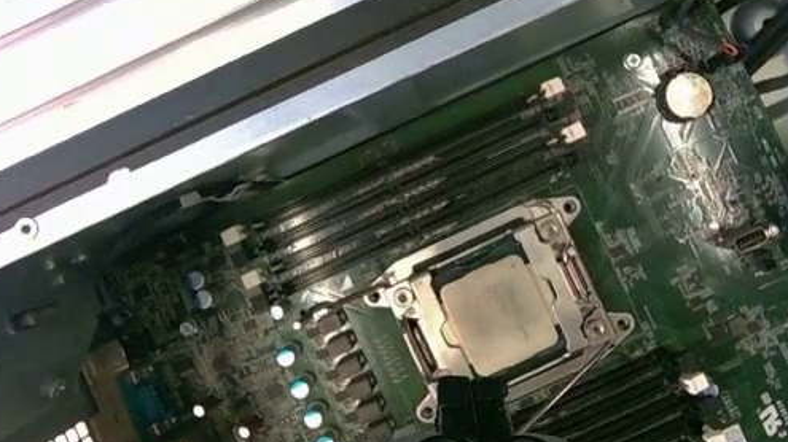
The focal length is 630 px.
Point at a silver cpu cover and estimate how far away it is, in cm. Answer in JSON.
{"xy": [495, 299], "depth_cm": 26.8}
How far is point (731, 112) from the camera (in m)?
0.275
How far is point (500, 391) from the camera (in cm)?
14.4
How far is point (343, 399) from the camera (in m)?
0.276
